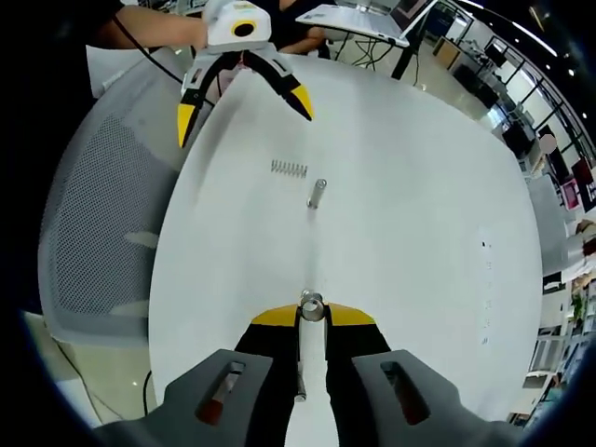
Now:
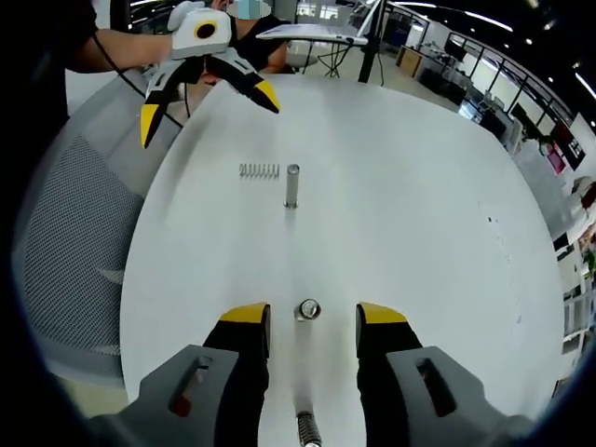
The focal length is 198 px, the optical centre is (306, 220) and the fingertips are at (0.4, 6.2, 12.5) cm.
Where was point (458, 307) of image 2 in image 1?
[434, 323]
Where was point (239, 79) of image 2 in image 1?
[276, 80]
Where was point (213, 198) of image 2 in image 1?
[243, 190]
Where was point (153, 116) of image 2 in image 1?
[190, 118]
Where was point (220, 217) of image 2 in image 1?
[249, 209]
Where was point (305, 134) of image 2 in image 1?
[334, 135]
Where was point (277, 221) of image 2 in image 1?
[298, 219]
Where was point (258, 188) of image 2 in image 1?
[284, 184]
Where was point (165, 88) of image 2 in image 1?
[201, 87]
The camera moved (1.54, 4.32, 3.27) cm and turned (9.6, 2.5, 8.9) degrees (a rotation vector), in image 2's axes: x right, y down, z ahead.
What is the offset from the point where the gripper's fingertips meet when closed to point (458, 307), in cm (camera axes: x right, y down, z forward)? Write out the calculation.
Same point in image 1: (434, 323)
Lens distortion: too large to triangulate
Depth by eye ~ 17.6 cm
Right of the camera ~ 19.3 cm
Down from the camera ~ 11.1 cm
From the fingertips = (right, down, depth) - fingertips = (19.3, 11.1, 17.6) - (0.4, 6.2, 12.5) = (18.9, 4.9, 5.1) cm
Would closing now pinch that exact spot? no
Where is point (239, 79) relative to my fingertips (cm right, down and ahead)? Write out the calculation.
Same point in image 1: (276, 80)
Lens distortion: too large to triangulate
Depth by eye ~ 19.1 cm
Right of the camera ~ -8.4 cm
Down from the camera ~ -17.6 cm
From the fingertips = (right, down, depth) - fingertips = (-8.4, -17.6, 19.1) - (0.4, 6.2, 12.5) = (-8.8, -23.8, 6.6) cm
Would closing now pinch that exact spot? no
